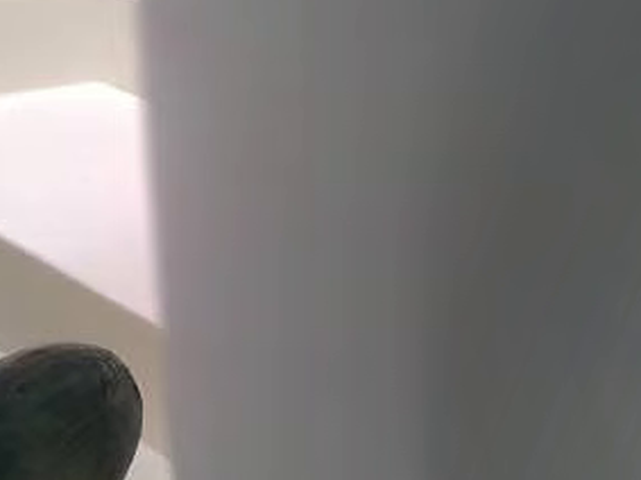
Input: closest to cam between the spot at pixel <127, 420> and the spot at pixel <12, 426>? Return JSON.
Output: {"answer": "spot at pixel <12, 426>"}
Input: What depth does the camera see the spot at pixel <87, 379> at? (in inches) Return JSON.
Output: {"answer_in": 3.2}
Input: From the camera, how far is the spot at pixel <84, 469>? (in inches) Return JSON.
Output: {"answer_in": 3.2}
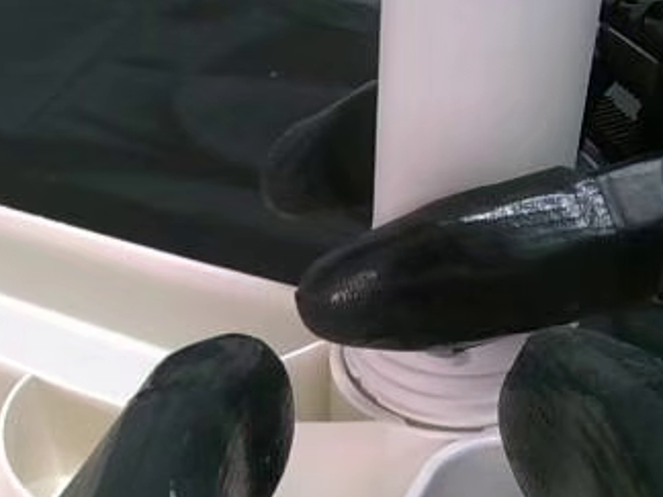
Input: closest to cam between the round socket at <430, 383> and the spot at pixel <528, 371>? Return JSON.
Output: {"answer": "spot at pixel <528, 371>"}
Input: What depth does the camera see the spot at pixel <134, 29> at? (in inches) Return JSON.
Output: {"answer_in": 17.5}
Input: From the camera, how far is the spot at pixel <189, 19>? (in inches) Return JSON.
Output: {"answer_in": 18.0}
